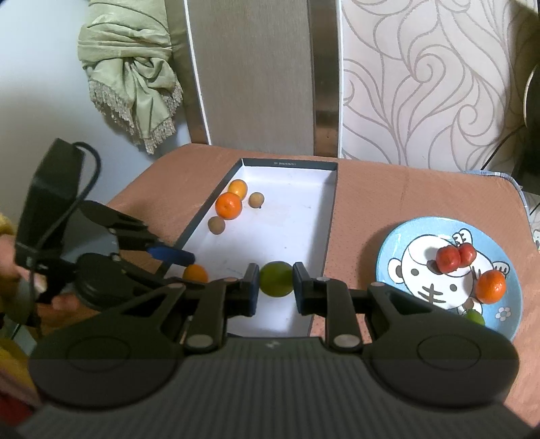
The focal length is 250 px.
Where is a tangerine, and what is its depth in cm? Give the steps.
Location: (227, 203)
Edge pixels: (215, 205), (242, 205)
Apparent size = 242 - 215 = 27 px
Physical size ≈ 3.9 cm
Depth = focal length × physical size / apparent size = 250 × 3.9 / 27 = 36.1 cm
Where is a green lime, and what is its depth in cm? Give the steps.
Location: (276, 275)
Edge pixels: (276, 261), (276, 297)
Apparent size = 297 - 261 = 36 px
Physical size ≈ 2.2 cm
Depth = focal length × physical size / apparent size = 250 × 2.2 / 36 = 15.3 cm
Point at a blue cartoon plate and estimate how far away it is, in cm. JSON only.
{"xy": [405, 259], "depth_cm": 27.4}
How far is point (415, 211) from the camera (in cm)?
35.0
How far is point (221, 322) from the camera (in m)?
0.066
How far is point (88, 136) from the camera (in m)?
0.504
